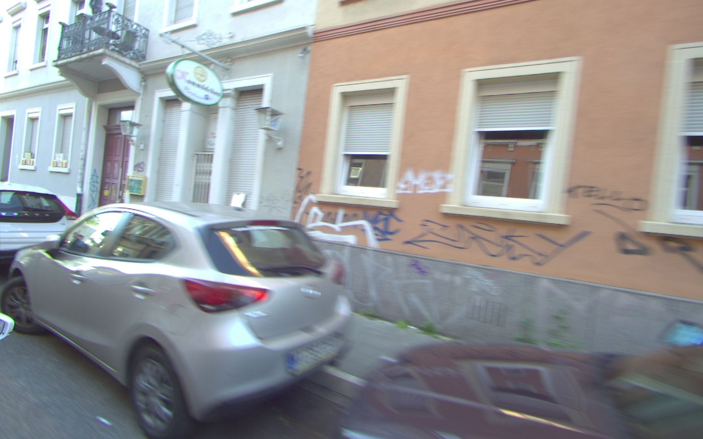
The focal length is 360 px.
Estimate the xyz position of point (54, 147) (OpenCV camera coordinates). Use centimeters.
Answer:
(-991, -261, 1196)

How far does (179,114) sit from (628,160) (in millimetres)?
8915

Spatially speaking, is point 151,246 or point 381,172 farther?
point 381,172

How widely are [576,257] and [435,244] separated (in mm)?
1713

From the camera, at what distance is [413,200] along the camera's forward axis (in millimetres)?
5369

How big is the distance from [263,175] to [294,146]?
884mm

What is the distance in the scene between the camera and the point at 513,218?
15.1 feet

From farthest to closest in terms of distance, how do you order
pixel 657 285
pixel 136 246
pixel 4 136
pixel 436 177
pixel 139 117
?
pixel 4 136
pixel 139 117
pixel 436 177
pixel 657 285
pixel 136 246

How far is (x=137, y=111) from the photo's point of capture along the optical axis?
943 centimetres

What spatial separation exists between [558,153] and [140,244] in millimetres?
4641

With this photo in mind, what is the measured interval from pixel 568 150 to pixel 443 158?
152cm

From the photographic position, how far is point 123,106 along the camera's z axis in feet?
33.8

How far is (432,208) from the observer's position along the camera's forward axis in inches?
205

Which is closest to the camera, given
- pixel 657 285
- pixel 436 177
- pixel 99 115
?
pixel 657 285

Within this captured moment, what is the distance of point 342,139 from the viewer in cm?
636

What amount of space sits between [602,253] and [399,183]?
2708 mm

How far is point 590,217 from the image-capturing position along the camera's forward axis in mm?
4257

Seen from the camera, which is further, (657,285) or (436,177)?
(436,177)

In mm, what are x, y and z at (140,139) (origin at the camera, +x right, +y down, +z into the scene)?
(-5463, -2209, 9259)

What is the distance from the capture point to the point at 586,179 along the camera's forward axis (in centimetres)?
430

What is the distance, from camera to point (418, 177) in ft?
17.5

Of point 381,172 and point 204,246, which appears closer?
point 204,246

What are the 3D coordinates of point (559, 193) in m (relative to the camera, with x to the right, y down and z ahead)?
(2.53, -0.42, 4.43)
